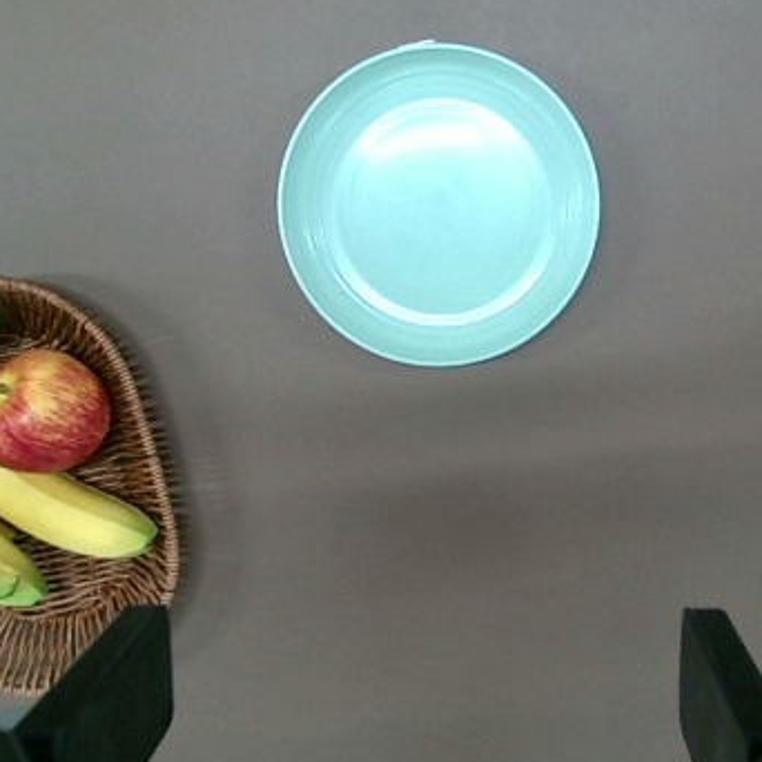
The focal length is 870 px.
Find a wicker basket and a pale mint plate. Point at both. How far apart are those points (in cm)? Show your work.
Wicker basket: pixel (99, 602), depth ≈ 58.0 cm
Pale mint plate: pixel (440, 203), depth ≈ 54.7 cm
Difference across the image ≈ 35.3 cm
Depth difference = 58.0 − 54.7 = 3.3 cm
Straight-line distance = √(difference across the image² + depth difference²) = √(35.3² + 3.3²) = 35.5 cm
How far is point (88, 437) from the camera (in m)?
0.52
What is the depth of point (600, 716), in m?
0.59
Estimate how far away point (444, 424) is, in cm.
56.7
